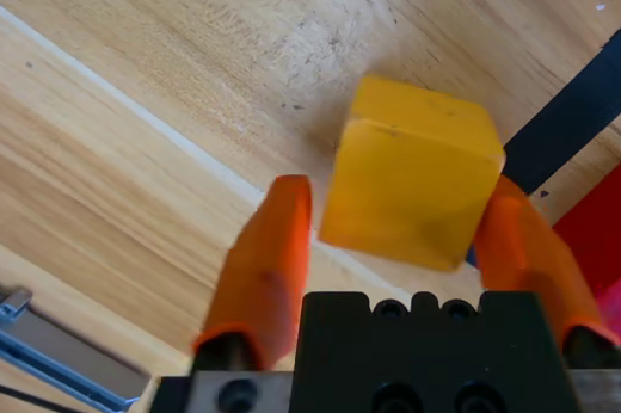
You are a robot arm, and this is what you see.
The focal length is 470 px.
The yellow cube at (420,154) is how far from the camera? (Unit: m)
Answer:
0.115 m
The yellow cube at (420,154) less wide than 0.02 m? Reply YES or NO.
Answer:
NO
